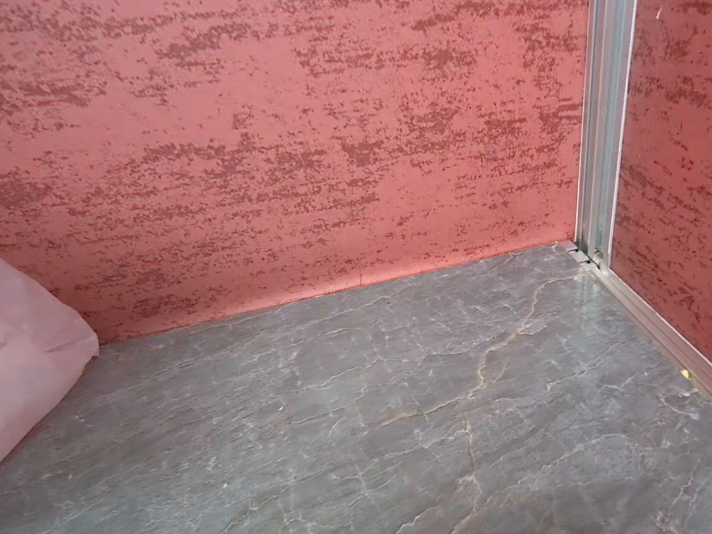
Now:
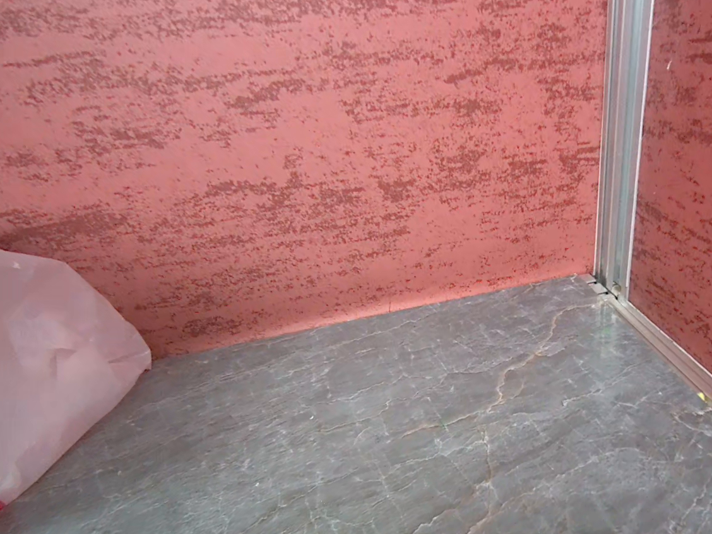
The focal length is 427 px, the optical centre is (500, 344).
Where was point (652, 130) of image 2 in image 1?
[639, 87]
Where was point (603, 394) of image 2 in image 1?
[588, 375]
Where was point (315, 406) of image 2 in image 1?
[284, 395]
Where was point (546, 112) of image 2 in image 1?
[525, 64]
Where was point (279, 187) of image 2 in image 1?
[229, 151]
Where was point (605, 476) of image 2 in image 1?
[591, 465]
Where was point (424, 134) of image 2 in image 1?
[391, 89]
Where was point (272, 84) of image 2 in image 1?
[211, 29]
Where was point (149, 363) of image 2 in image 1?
[96, 349]
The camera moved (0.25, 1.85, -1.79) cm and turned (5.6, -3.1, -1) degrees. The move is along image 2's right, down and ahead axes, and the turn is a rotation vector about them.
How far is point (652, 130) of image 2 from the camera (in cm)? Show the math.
Same point in image 1: (639, 87)
Lens distortion: small, but non-square pixels can throw off triangulation
Depth by eye ≈ 43.6 cm
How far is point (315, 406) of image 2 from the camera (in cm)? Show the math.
Same point in image 1: (284, 395)
Lens distortion: small
Corrected for the turn = (284, 395) rotated by (-5.6, 3.1, 1) degrees = (308, 433)
Parallax in y = 433 - 406 = 27 px
Pixels from centre = 433 - 344 = 89 px
Depth = (focal length × move down - pixels from centre × move ahead) / parallax = (427 × 1.85 - 89 × (-1.79)) / 27 = (789.95 - (-159.31)) / 27 = 949.26 / 27 = 35.2 cm
